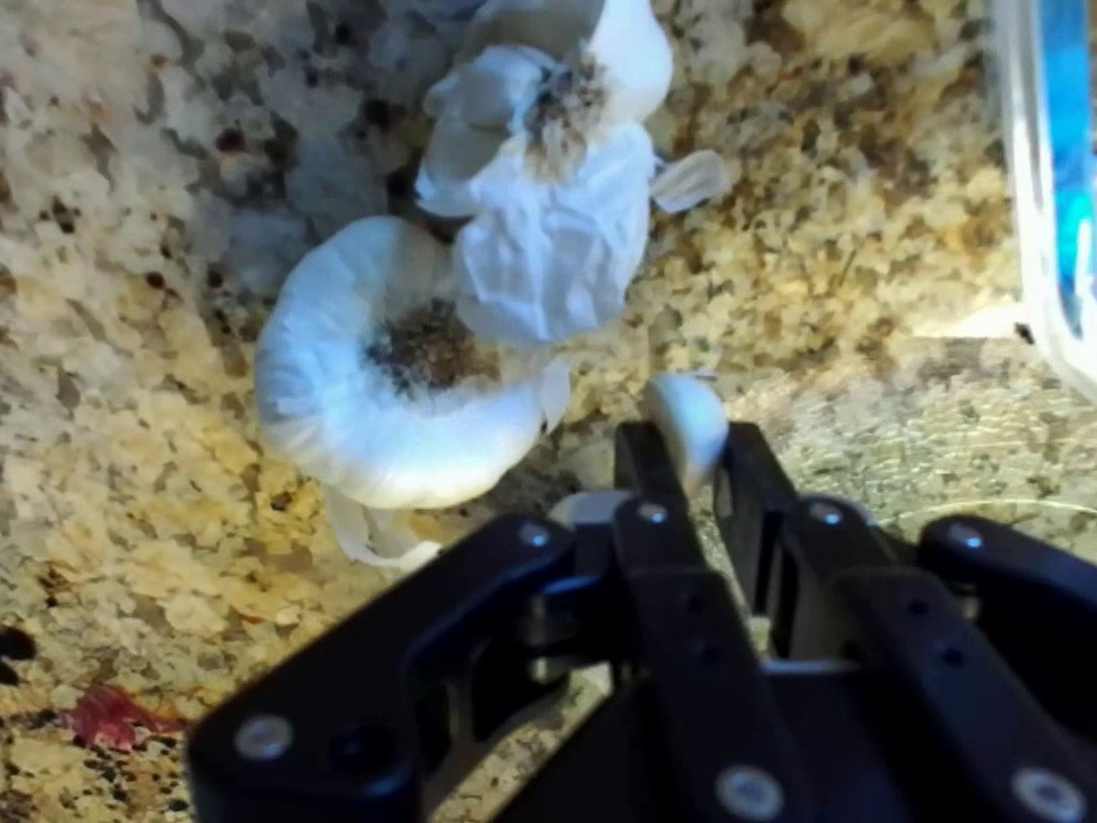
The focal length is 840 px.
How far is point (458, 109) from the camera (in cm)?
14.9
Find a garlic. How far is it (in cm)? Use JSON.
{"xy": [402, 413], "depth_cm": 16.2}
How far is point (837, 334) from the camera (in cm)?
19.4
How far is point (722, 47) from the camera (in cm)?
16.6
